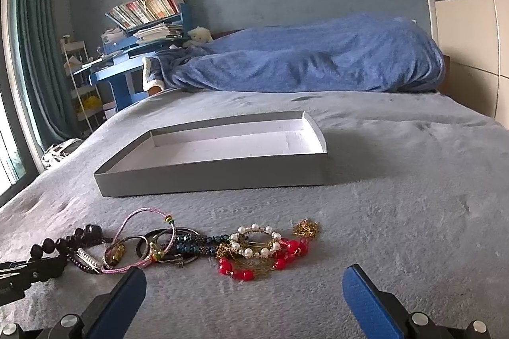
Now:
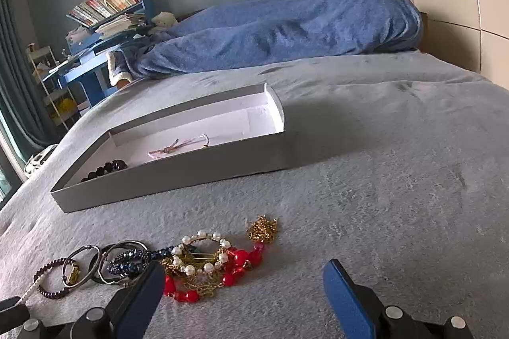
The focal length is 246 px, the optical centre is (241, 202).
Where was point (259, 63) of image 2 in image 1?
[290, 90]
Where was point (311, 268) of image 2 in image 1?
[347, 260]
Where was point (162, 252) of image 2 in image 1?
[217, 238]
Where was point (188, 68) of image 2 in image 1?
[221, 86]
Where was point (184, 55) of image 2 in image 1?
[219, 72]
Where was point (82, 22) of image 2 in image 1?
[120, 23]
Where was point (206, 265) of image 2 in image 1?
[263, 250]
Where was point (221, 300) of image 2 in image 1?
[274, 279]
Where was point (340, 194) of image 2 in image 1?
[368, 209]
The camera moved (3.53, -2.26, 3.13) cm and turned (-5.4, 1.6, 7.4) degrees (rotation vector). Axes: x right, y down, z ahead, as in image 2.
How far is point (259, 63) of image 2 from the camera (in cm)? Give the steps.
Same point in image 1: (290, 90)
Lens distortion: too large to triangulate
Depth ≈ 83.9 cm
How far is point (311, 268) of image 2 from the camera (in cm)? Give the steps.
Same point in image 1: (347, 260)
Lens distortion: too large to triangulate
Depth ≈ 13.8 cm
